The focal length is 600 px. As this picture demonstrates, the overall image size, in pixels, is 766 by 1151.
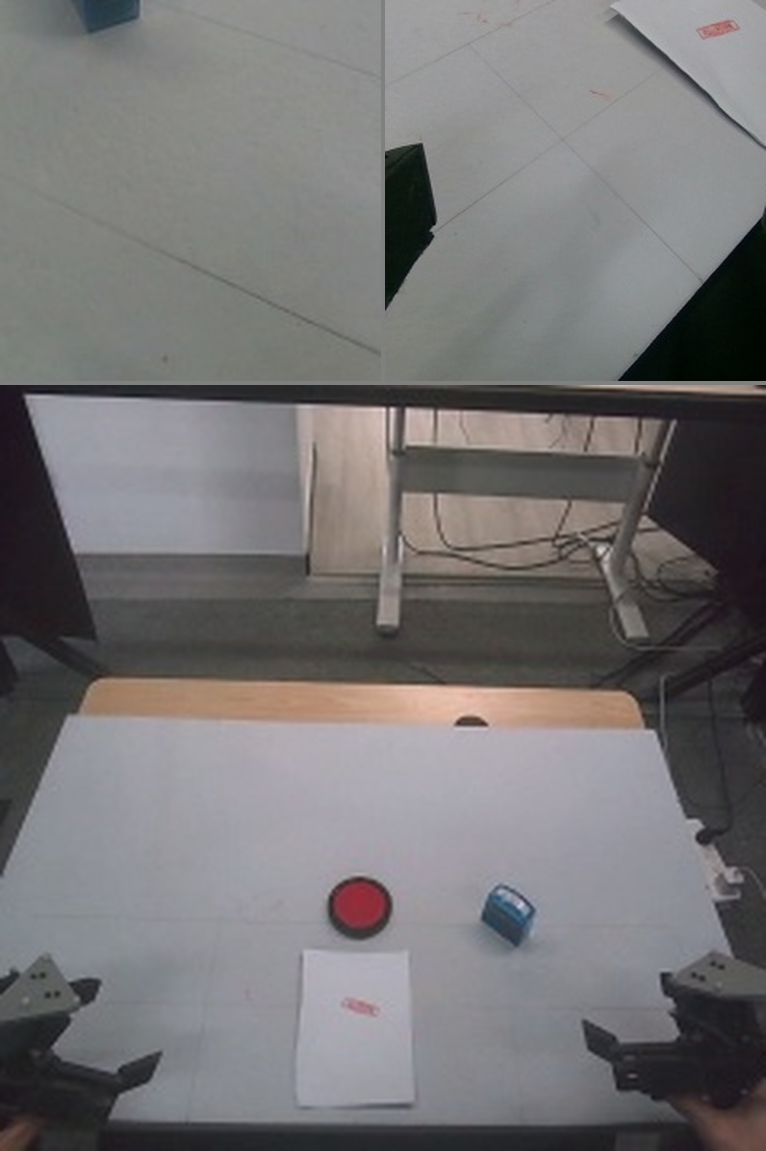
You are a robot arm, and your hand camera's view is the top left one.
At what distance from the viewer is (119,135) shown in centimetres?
20.2

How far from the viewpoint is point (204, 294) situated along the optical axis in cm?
18.0

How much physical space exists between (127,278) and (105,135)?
5.1 cm

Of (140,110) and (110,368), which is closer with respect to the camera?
(110,368)

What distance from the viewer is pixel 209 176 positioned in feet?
0.647

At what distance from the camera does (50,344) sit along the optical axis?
0.169 metres

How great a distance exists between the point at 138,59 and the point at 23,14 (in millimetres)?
51

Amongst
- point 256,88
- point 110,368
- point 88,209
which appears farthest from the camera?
point 256,88

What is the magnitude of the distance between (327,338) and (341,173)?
53 mm

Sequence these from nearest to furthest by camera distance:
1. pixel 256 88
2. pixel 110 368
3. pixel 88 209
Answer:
1. pixel 110 368
2. pixel 88 209
3. pixel 256 88

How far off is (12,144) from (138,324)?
75 mm

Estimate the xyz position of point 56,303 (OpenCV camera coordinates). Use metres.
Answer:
(-0.040, 0.033, 0.174)

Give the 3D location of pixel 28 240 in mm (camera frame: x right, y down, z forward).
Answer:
(-51, 16, 182)

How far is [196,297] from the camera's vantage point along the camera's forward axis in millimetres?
179

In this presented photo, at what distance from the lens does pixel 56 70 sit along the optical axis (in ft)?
0.696

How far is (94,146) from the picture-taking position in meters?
0.199

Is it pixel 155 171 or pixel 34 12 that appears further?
pixel 34 12

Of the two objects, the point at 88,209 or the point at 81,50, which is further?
the point at 81,50

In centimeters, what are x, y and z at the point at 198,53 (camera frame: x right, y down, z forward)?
(0.2, -5.0, 22.0)

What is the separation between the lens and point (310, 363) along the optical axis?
174mm

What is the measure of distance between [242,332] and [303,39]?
0.111 metres

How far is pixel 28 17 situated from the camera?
223 mm
